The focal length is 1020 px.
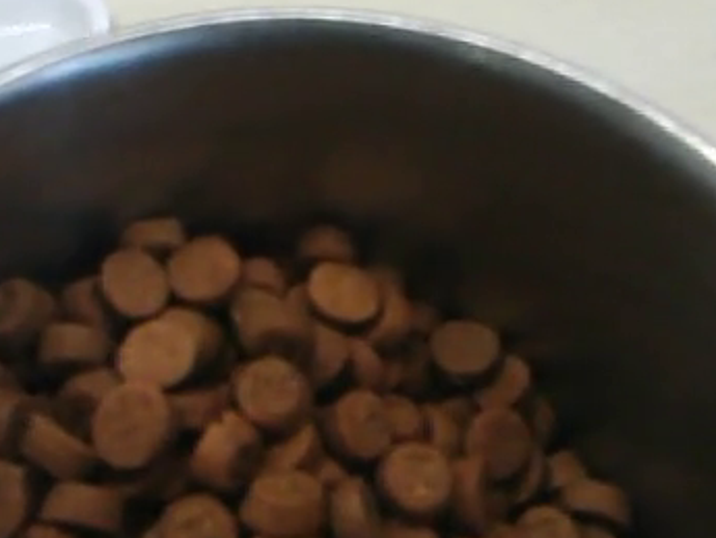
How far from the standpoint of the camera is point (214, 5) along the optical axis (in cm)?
39.0

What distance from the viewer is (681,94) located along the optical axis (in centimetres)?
34.0

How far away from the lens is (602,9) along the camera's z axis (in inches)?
14.53

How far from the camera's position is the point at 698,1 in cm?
36.7
